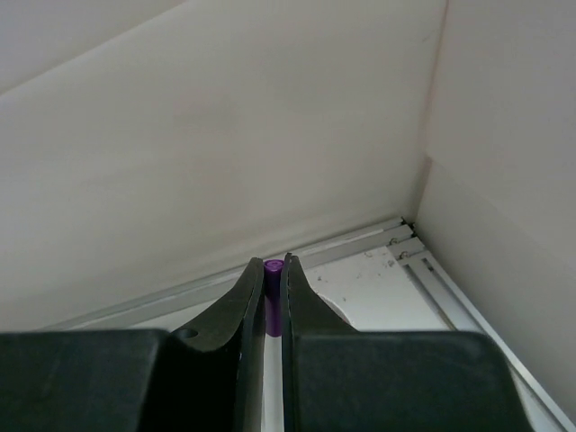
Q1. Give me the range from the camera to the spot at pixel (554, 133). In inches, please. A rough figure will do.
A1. 11 inches

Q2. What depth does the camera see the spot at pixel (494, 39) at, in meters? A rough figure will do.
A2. 0.31 meters

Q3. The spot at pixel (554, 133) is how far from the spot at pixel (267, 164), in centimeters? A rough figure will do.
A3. 27 centimeters

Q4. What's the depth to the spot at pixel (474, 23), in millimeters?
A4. 326 millimeters

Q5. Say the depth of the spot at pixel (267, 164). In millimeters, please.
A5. 415 millimeters

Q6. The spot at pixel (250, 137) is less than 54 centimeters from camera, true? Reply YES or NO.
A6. YES

